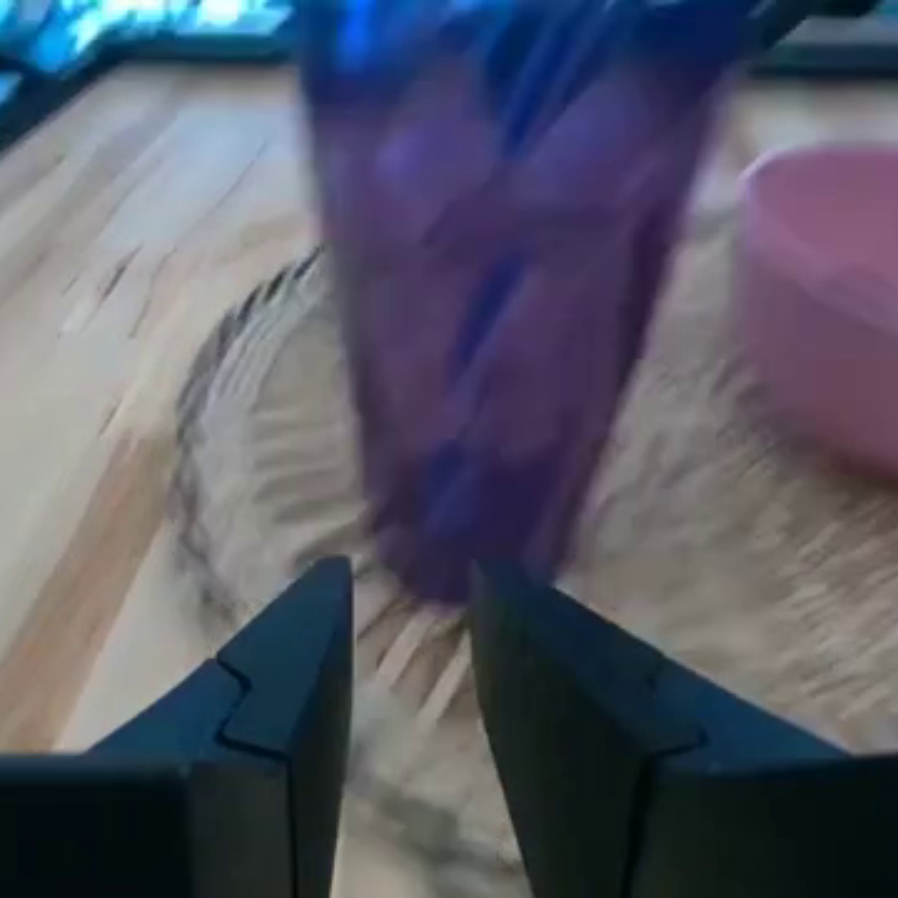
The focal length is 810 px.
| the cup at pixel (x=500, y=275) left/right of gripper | Right. |
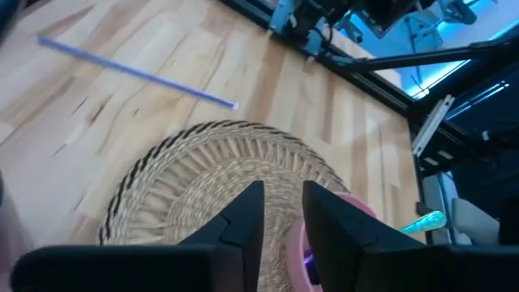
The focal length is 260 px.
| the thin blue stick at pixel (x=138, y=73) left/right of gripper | Left. |
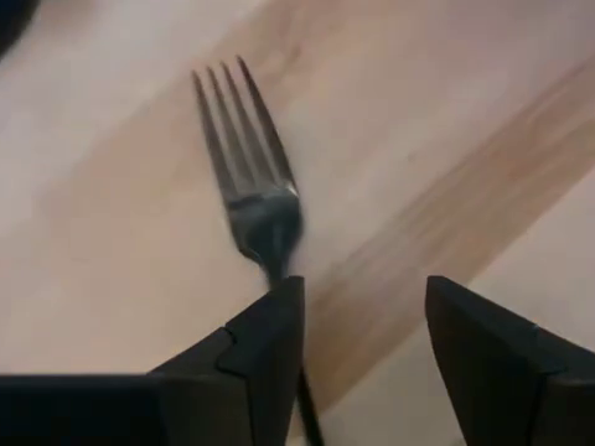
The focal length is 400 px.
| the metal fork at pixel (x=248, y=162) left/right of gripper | Left. |
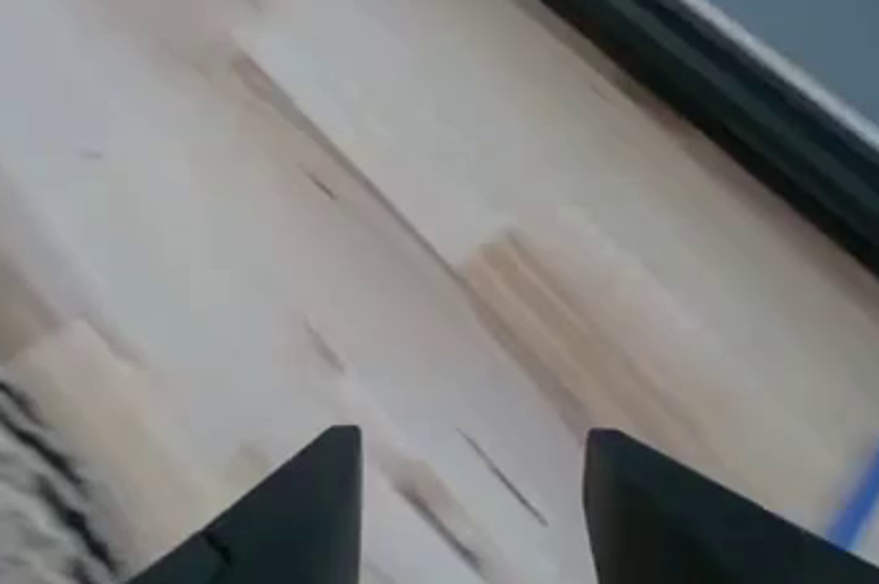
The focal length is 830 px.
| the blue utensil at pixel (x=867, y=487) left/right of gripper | Right. |
